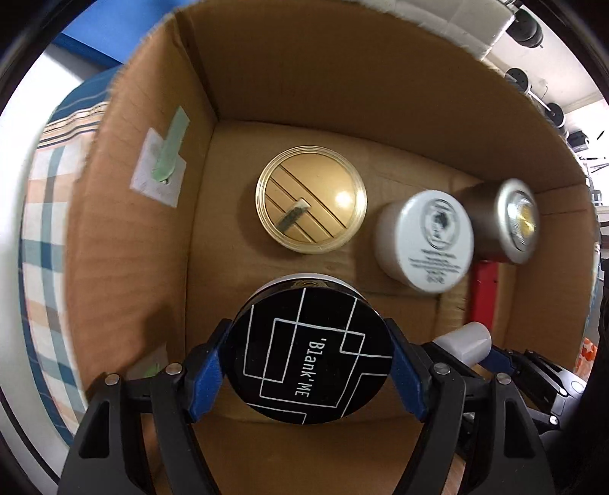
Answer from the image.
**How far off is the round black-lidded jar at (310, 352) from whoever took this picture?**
The distance from the camera to the round black-lidded jar at (310, 352) comes out to 8.9 cm.

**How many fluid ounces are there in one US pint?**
16 US fluid ounces

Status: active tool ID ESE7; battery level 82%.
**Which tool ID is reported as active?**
ESE7

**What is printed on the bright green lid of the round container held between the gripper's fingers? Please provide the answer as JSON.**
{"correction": "The lid is black, not bright green.", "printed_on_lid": "The text Blank'ME and white lines"}

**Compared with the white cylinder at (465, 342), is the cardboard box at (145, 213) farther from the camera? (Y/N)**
N

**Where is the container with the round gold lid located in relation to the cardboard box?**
The container with the round gold lid is inside the cardboard box.

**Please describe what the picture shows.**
The picture shows a gripper with blue pads around a round, dark-lidded container in an open cardboard box that also holds several other small items.

